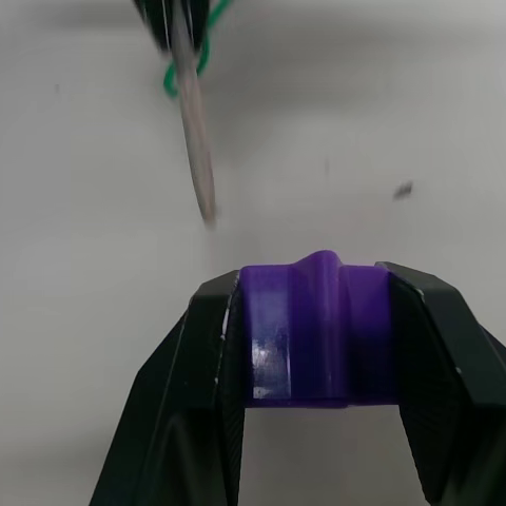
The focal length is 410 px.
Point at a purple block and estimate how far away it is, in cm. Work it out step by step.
Location: (318, 336)
Edge pixels: (313, 255), (322, 406)
Apparent size = sqrt((322 - 313)**2 + (406 - 255)**2) = 151 px
True size ~ 2.9 cm
Depth = focal length * true size / apparent size = 410 * 2.9 / 151 = 7.9 cm
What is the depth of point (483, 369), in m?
0.060
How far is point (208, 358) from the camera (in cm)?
6.3
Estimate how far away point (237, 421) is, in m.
0.071
